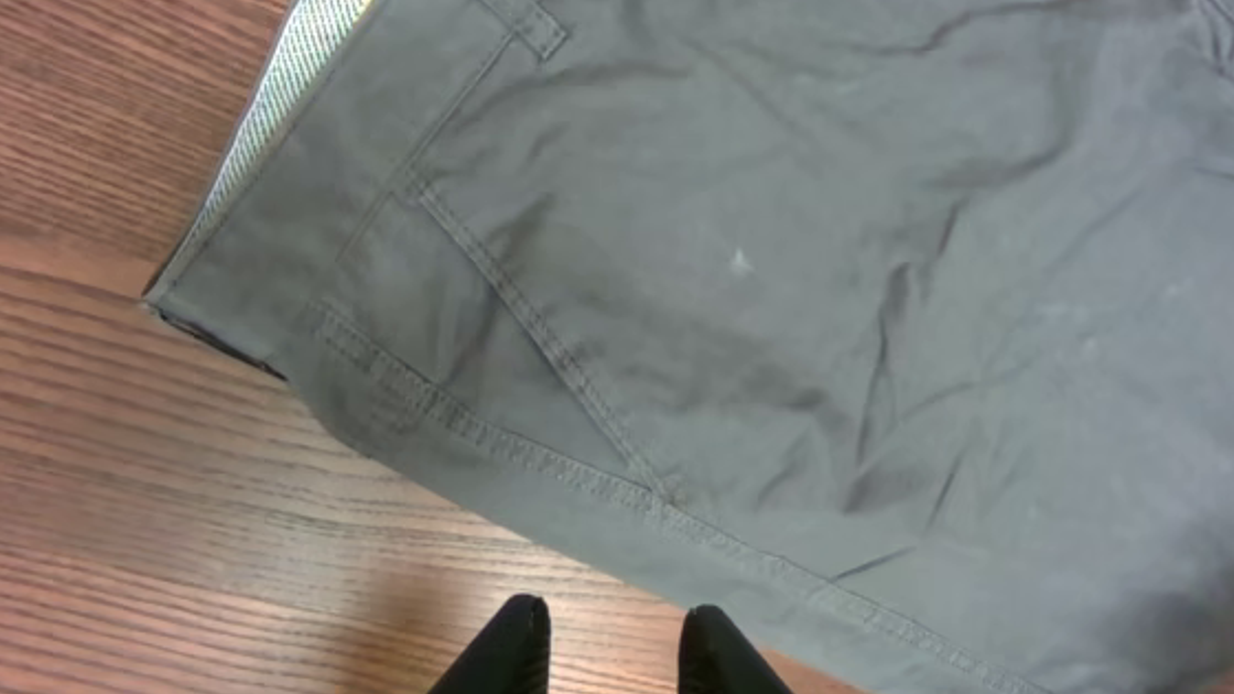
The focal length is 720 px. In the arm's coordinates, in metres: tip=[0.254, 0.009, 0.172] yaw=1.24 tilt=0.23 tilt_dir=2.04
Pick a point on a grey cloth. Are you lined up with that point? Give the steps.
Grey cloth: at (796, 276)
Spot straight below the gripper: (541, 341)
Offset right in the image: about 0.094 m
Offset up in the image: about 0.021 m
Image right, in the arm's axes = (cos(yaw), sin(yaw)) = (cos(1.24), sin(1.24)) = (0.325, 0.946)
Image up, in the arm's axes = (-sin(yaw), cos(yaw)) = (-0.946, 0.325)
Move = offset right * image right + offset up * image up = 0.094 * (0.325, 0.946) + 0.021 * (-0.946, 0.325) = (0.011, 0.096) m
Target = tip + move = (0.254, 0.009) + (0.011, 0.096) = (0.265, 0.105) m
Length of the move = sqrt(0.011^2 + 0.096^2) = 0.097 m
Lined up (within 0.02 m)? 0.097 >= 0.02, so no
